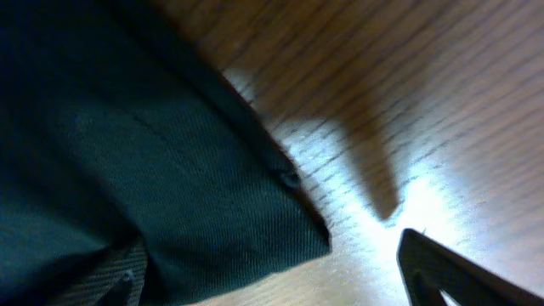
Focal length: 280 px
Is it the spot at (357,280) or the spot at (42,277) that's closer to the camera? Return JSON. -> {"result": "spot at (42,277)"}
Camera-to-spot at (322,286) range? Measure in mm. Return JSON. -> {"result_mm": 126}
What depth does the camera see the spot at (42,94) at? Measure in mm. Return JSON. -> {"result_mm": 61}
